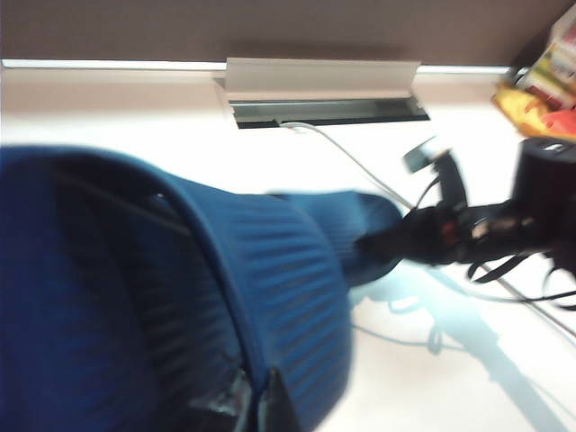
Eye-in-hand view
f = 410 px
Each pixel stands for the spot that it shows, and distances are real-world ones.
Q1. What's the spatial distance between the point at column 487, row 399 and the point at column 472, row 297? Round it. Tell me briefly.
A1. I'd say 13 cm.

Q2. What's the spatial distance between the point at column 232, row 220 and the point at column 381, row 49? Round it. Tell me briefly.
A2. I'd say 74 cm.

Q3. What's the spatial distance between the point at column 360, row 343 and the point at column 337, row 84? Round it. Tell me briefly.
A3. I'd say 47 cm.

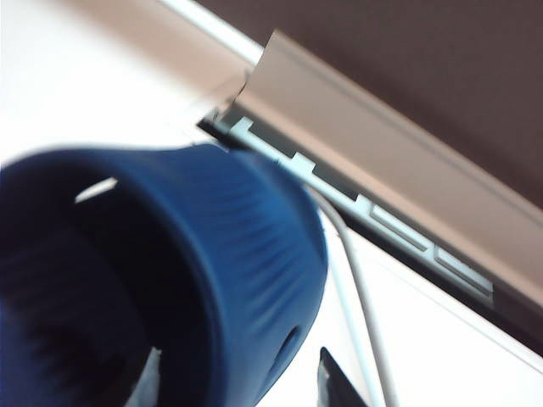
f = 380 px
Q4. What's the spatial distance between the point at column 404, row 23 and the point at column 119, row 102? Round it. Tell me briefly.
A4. I'd say 23 cm.

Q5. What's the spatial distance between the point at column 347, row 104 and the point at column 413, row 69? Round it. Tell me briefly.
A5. I'd say 6 cm.

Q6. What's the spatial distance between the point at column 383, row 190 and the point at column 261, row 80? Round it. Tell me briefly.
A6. I'd say 15 cm.

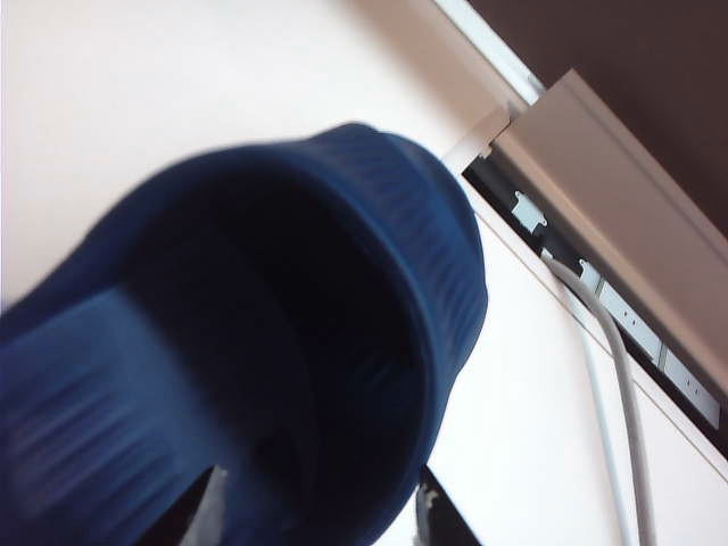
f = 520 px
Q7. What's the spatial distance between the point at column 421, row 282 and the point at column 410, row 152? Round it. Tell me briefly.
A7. I'd say 9 cm.

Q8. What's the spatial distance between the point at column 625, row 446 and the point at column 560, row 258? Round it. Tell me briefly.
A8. I'd say 11 cm.

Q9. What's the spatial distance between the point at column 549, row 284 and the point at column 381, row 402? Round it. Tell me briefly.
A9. I'd say 18 cm.

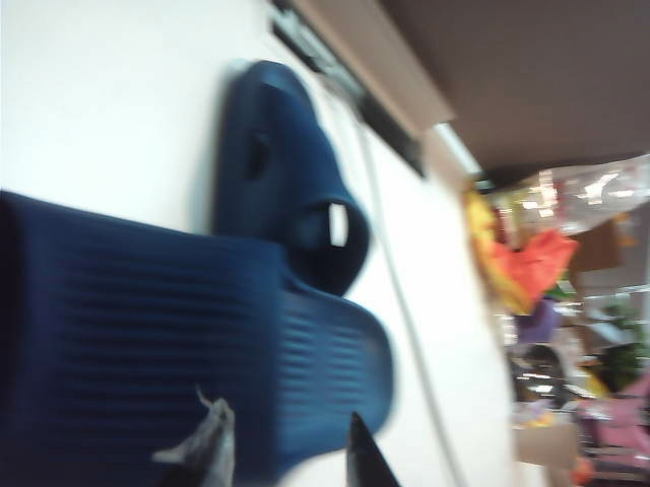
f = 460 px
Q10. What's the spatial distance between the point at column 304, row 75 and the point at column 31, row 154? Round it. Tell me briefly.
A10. I'd say 28 cm.

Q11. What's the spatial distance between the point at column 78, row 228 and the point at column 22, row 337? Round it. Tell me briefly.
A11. I'd say 4 cm.

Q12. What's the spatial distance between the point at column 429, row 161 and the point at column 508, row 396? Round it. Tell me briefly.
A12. I'd say 47 cm.

